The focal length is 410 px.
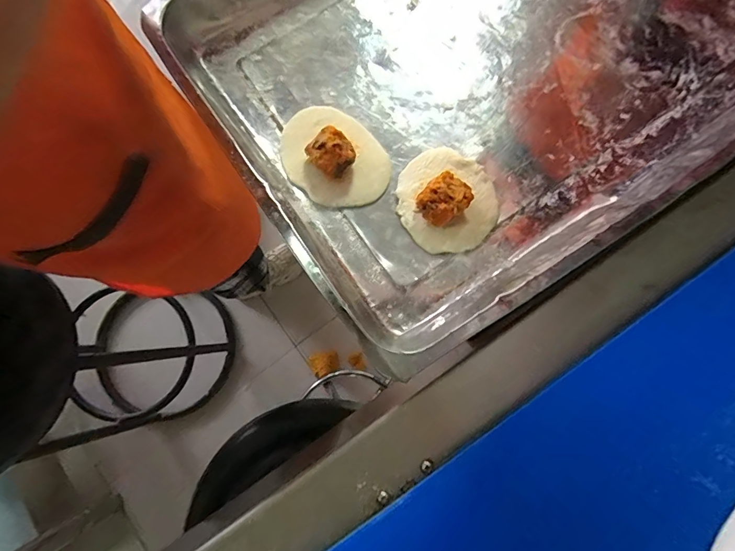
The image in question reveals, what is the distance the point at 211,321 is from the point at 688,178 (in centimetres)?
100.0

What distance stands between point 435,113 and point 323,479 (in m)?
0.335

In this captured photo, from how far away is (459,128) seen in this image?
1.282ft

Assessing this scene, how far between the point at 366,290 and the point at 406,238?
60mm

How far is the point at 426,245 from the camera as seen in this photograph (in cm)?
36.0

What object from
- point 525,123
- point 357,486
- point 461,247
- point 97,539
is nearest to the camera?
point 357,486

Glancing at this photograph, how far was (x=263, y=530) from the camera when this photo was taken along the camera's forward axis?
0.313m

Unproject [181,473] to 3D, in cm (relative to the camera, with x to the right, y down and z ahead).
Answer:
(-46.3, 49.3, 102.6)

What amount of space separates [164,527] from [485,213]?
1139mm

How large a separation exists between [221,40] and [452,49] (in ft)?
0.742

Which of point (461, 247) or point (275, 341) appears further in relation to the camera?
point (275, 341)

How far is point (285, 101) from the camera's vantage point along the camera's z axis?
395 millimetres

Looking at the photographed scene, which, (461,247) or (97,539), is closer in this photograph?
(461,247)

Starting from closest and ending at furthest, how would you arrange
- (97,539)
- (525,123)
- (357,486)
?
(357,486) → (525,123) → (97,539)

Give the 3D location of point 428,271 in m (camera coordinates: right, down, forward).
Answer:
(0.053, -0.004, 0.358)

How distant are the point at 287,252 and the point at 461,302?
768 mm

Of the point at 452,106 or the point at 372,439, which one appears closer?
the point at 372,439

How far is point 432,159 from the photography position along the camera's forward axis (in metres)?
0.379

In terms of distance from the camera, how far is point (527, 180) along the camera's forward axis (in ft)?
1.235

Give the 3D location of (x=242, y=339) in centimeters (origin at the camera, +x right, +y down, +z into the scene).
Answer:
(-32.5, 16.7, 107.6)

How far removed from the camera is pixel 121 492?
1063mm

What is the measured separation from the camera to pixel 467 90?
39.5 cm

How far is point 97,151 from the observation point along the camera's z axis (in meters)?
0.331
